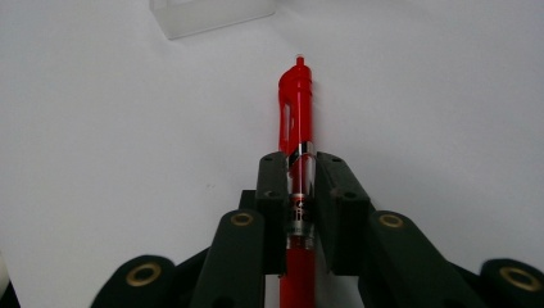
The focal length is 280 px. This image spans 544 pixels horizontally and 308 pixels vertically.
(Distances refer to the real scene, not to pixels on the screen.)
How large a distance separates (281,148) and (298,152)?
0.42 inches

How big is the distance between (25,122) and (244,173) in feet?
0.426

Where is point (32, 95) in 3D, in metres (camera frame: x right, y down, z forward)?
(-0.140, -0.034, 0.162)

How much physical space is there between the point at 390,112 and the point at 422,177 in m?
0.034

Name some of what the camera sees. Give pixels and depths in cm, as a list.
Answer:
- red pen (297, 127): 10.3 cm

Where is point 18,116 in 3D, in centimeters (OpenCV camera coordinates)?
(-14.2, -2.1, 15.5)

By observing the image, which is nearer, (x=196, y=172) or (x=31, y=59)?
(x=196, y=172)

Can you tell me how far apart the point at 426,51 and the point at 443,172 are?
0.230 feet

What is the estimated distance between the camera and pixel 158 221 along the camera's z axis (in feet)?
0.381

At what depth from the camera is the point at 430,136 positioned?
12.2 centimetres

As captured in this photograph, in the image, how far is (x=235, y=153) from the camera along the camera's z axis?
0.420 ft

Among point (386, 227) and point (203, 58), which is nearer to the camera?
point (386, 227)

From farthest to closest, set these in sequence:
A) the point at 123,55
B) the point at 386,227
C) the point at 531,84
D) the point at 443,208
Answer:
the point at 123,55
the point at 531,84
the point at 443,208
the point at 386,227

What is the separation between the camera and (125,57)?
17.0 cm

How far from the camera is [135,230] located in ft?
0.379

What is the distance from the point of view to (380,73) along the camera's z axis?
5.58 inches

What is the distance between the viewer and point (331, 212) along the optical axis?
73mm

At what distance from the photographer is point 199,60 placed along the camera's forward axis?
0.527 ft
